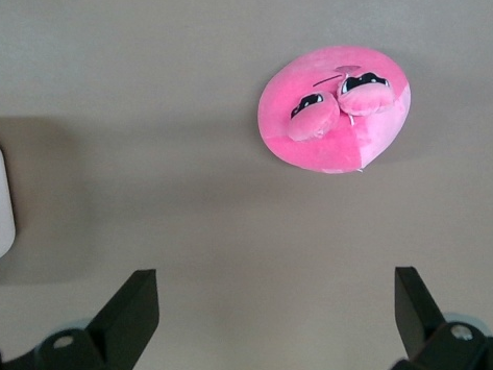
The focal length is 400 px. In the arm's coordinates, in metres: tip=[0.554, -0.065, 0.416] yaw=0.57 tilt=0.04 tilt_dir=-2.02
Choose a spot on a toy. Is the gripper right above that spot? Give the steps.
Toy: at (333, 111)
Spot straight below the gripper: (301, 145)
Gap right in the image ≈ 0.033 m
Gap up in the image ≈ 0.044 m
Image right, in the arm's axes = (cos(yaw), sin(yaw)) = (cos(0.57), sin(0.57)) = (0.842, 0.540)
Image up, in the arm's axes = (-sin(yaw), cos(yaw)) = (-0.540, 0.842)
Move = gap right × image right + gap up × image up = 0.033 × (0.842, 0.540) + 0.044 × (-0.540, 0.842) = (0.004, 0.055) m
New position = tip + move = (0.554, -0.065) + (0.004, 0.055) = (0.558, -0.010) m
Length of the move = √(0.004² + 0.055²) = 0.055 m
Lined up (within 0.02 m)? 0.055 ≥ 0.02, so no
